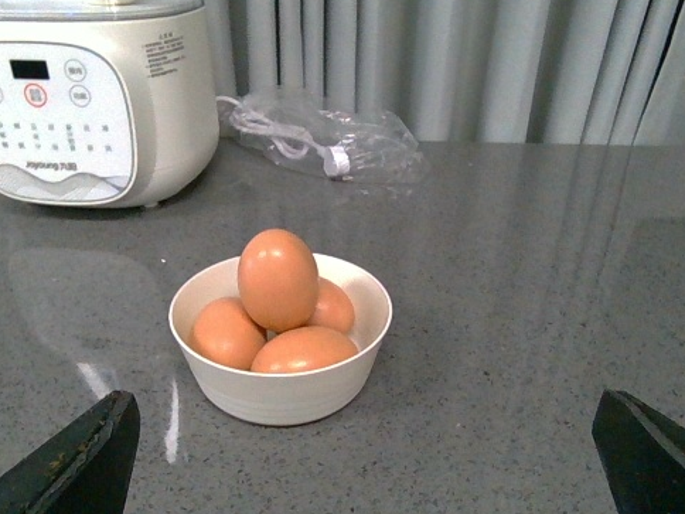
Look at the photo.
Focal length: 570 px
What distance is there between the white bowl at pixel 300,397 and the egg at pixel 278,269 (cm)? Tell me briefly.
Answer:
roughly 6.5 cm
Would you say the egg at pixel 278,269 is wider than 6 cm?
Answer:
no
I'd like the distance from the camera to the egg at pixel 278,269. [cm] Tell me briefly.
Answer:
Depth: 28.7 cm.
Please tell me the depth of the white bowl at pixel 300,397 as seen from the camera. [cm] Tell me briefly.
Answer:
It's roughly 27.3 cm from the lens.
